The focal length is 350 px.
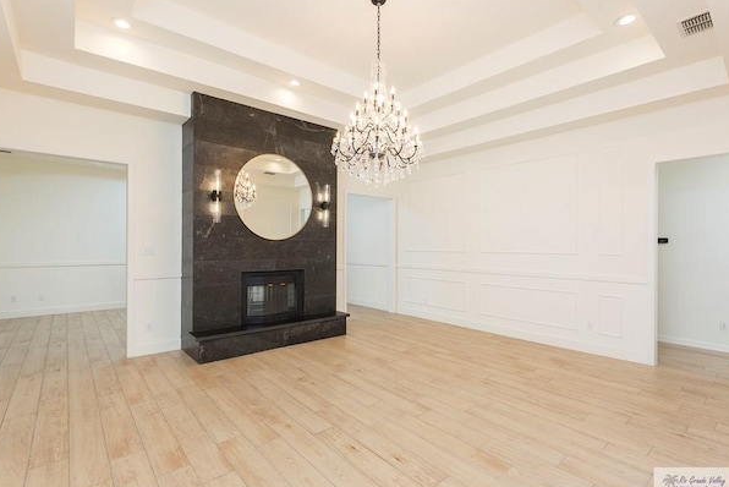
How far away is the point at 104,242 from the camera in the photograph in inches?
290

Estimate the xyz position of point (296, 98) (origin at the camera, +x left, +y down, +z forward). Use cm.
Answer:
(92, -195, 478)

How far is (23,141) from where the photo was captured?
360cm

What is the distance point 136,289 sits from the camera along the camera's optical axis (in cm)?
423

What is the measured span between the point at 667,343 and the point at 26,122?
843 cm

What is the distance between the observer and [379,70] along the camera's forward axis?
3733mm

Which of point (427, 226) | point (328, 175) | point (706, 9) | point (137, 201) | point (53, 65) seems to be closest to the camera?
point (706, 9)

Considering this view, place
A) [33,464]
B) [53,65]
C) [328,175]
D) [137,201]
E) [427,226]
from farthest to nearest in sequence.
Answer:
1. [427,226]
2. [328,175]
3. [137,201]
4. [53,65]
5. [33,464]

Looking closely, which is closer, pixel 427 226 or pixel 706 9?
pixel 706 9

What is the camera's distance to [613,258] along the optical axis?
4508 millimetres

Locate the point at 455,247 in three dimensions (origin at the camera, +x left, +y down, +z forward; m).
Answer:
(-1.57, 0.08, 6.24)

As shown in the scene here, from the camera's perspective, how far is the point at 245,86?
427 centimetres

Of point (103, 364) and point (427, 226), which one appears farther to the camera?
point (427, 226)

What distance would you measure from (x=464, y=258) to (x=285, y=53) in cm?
411

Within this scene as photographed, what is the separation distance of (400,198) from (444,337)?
9.73 feet

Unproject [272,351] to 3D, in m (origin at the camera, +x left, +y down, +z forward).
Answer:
(1.19, 1.38, 4.47)

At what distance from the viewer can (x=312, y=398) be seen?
3.15 metres

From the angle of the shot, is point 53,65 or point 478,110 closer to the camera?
point 53,65

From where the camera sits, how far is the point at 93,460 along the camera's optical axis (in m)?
2.16

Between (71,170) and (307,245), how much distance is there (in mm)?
5553

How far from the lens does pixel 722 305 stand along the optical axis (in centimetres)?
479

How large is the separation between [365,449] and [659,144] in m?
4.59

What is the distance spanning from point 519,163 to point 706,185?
2.38m
